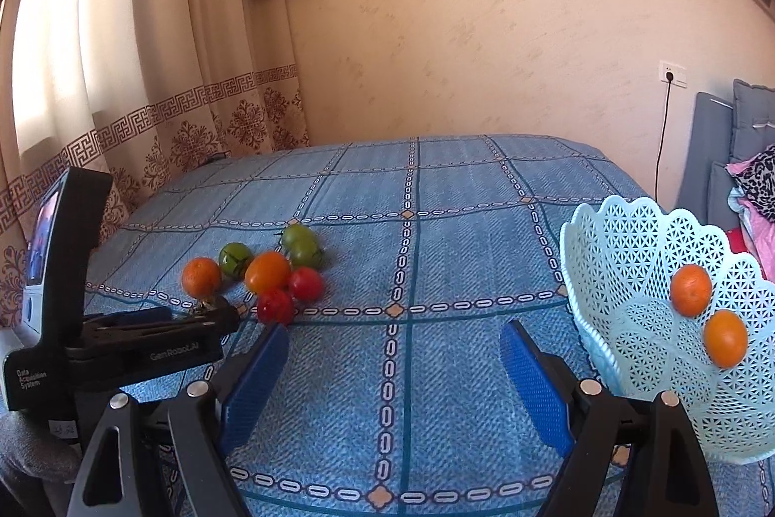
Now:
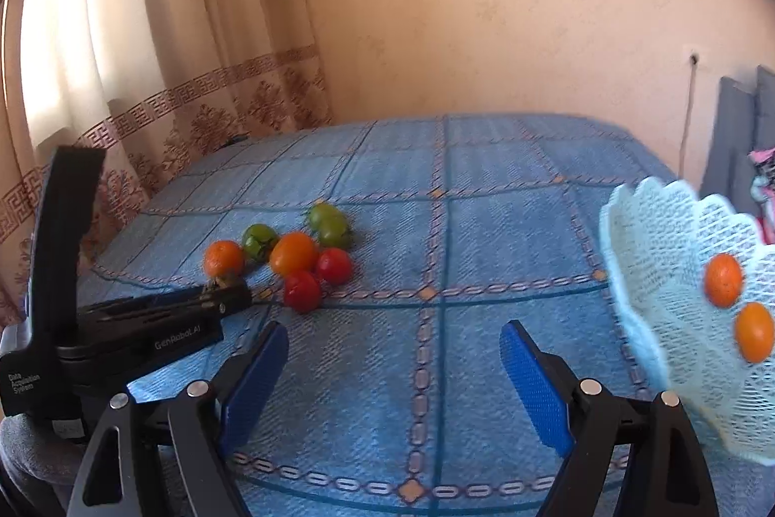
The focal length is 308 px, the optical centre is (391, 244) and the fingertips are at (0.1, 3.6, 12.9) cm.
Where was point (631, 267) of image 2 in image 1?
[596, 281]
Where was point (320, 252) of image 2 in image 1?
[293, 271]
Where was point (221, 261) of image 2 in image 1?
[199, 277]
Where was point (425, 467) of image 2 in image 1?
[392, 474]
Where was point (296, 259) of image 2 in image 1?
[270, 277]
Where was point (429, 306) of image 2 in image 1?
[396, 322]
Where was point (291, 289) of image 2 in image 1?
[264, 306]
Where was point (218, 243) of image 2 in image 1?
[196, 261]
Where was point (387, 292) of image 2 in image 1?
[356, 309]
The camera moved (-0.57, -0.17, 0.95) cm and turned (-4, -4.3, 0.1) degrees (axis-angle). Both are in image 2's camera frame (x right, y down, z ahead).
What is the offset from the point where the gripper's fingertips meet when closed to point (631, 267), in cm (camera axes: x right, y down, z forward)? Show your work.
In image 1: (596, 281)
Lens distortion: too large to triangulate
Depth by eye ≈ 15.0 cm
Right of the camera ≈ 15.1 cm
Down from the camera ≈ 1.5 cm
Offset = (right, down, depth) − fingertips = (15.1, 1.5, 15.0) − (0.1, 3.6, 12.9) = (15.0, -2.1, 2.1) cm
If I closed now, would that point be between the fingertips? no
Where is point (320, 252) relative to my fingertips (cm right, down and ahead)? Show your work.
In image 1: (293, 271)
Lens distortion: small
With the camera's turn undone = (293, 271) rotated by (4, 4.3, -0.1) degrees = (318, 249)
Parallax in y = 249 − 252 = -3 px, too small to triangulate
Depth by eye ≈ 22.8 cm
Right of the camera = (x − centre x) × depth ÷ focal length = (320 − 391) × 22.8 ÷ 308 = -5.3 cm
Down from the camera = (y − centre y) × depth ÷ focal length = (252 − 244) × 22.8 ÷ 308 = 0.6 cm
Offset = (right, down, depth) − fingertips = (-5.3, 0.6, 22.8) − (0.1, 3.6, 12.9) = (-5.4, -3.0, 9.9) cm
If I closed now, would that point be between the fingertips? no
